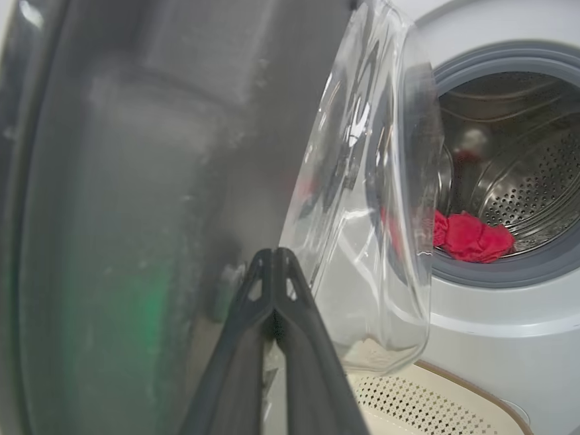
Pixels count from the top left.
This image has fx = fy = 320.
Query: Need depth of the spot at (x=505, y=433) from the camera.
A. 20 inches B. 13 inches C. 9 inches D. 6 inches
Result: A. 20 inches
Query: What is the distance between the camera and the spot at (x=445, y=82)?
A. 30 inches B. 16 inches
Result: B. 16 inches
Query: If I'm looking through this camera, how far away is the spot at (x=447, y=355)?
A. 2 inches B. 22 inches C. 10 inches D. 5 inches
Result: B. 22 inches
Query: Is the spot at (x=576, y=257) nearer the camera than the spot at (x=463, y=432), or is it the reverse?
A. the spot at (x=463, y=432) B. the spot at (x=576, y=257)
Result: B. the spot at (x=576, y=257)
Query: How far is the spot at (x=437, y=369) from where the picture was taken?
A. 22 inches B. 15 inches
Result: A. 22 inches
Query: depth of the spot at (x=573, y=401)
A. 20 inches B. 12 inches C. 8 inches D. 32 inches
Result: A. 20 inches
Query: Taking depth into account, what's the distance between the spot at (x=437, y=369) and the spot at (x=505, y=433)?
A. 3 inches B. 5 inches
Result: B. 5 inches
